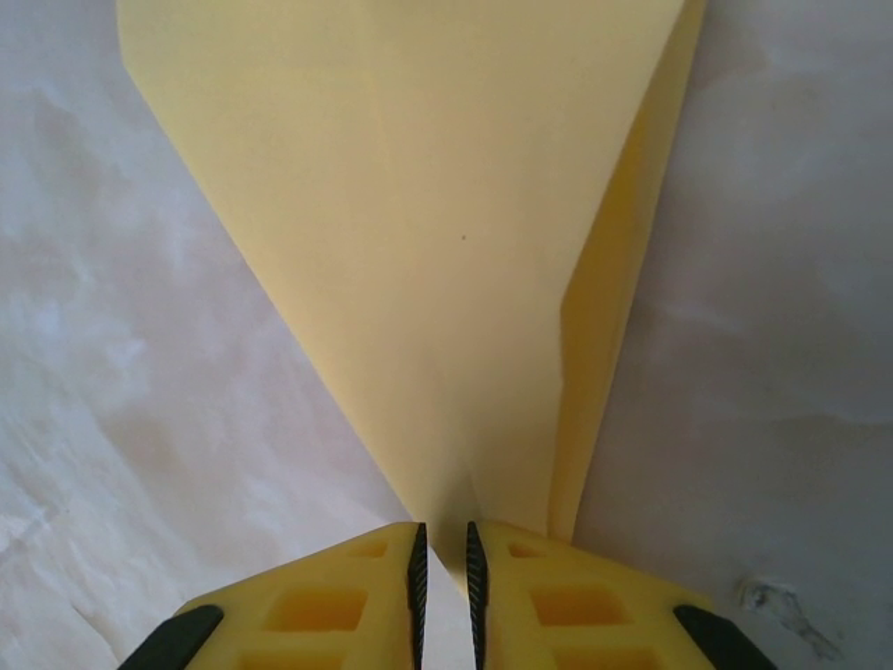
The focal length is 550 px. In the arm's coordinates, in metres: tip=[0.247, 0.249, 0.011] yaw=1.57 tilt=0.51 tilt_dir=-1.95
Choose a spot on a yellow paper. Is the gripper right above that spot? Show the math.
Yellow paper: pixel (410, 164)
Spot straight below the gripper: (456, 541)
Error right in the image ≈ -0.007 m
Error up in the image ≈ 0.062 m
Image right, in the arm's axes = (cos(yaw), sin(yaw)) = (cos(1.57), sin(1.57)) = (0.001, 1.000)
Image up, in the arm's axes = (-sin(yaw), cos(yaw)) = (-1.000, 0.001)
Move = error right × image right + error up × image up = -0.007 × (0.001, 1.000) + 0.062 × (-1.000, 0.001) = (-0.062, -0.007) m
Goal = tip + move = (0.247, 0.249) + (-0.062, -0.007) = (0.185, 0.242) m
Length of the move = √((-0.062)² + (-0.007)²) = 0.062 m
Lined up (within 0.02 m)? 0.062 ≥ 0.02, so no
